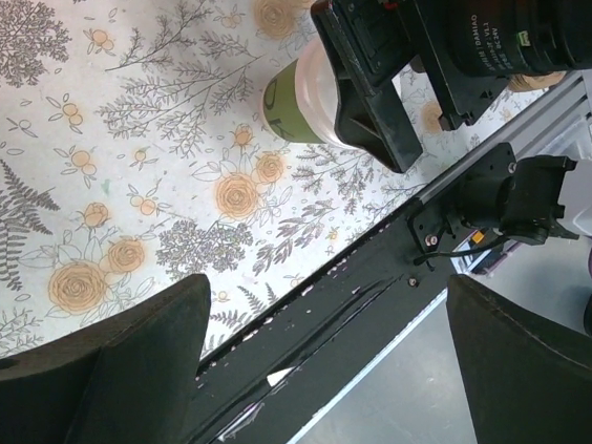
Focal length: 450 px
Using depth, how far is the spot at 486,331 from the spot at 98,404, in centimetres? 8.6 cm.
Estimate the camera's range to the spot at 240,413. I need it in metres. 0.433 m.
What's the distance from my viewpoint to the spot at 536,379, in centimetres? 8.0 cm.
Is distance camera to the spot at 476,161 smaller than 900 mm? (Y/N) Y.
